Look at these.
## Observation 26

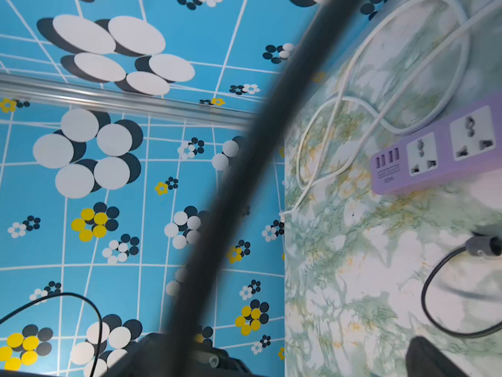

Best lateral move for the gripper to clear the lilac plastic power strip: left.
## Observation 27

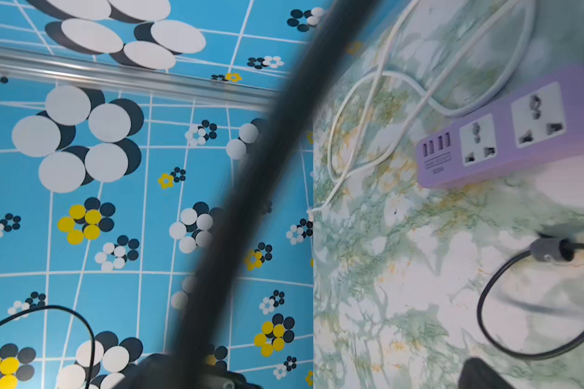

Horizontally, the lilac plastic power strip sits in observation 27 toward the right.
